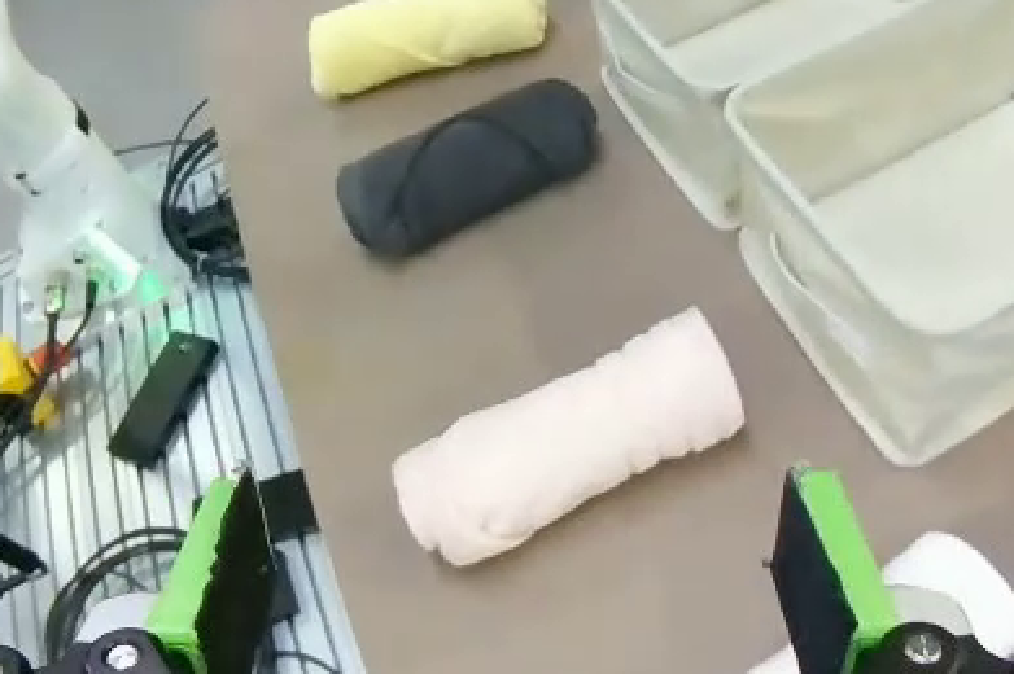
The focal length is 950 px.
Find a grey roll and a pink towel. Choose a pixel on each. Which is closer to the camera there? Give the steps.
Grey roll: pixel (504, 151), depth ≈ 71.3 cm
Pink towel: pixel (514, 465), depth ≈ 53.5 cm
Compare the depths: 53.5 < 71.3
Closer to the camera: pink towel
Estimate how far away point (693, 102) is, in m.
0.618
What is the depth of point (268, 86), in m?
0.951
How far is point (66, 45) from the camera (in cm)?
292.1
